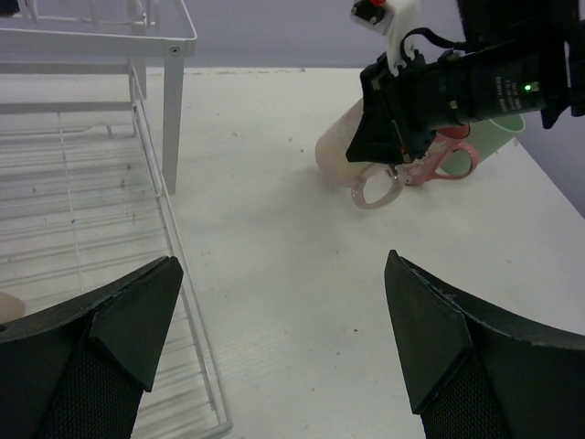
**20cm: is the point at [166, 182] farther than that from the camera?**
Yes

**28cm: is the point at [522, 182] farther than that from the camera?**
Yes

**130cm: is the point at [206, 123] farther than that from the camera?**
No

